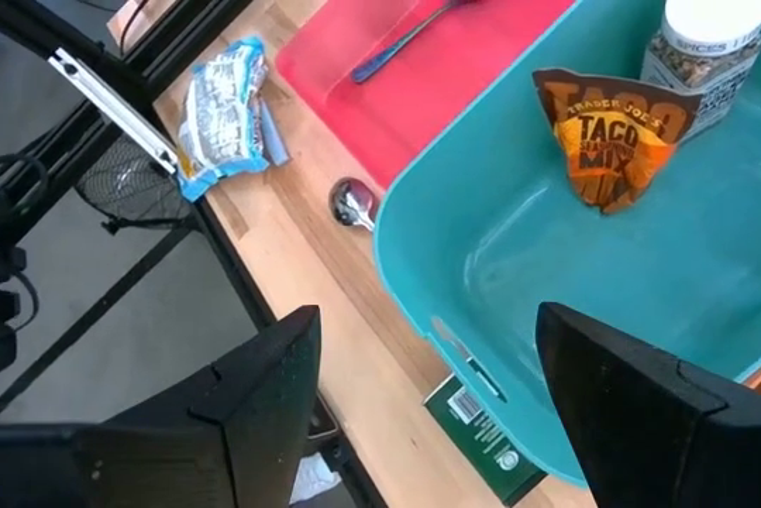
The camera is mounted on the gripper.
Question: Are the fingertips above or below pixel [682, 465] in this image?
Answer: Above.

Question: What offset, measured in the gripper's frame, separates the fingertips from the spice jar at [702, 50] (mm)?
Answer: 145 mm to the right; 70 mm up; 155 mm forward.

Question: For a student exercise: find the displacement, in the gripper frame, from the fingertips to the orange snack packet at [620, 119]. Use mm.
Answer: 109 mm to the right; 36 mm up; 156 mm forward.

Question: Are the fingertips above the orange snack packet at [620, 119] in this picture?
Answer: No.

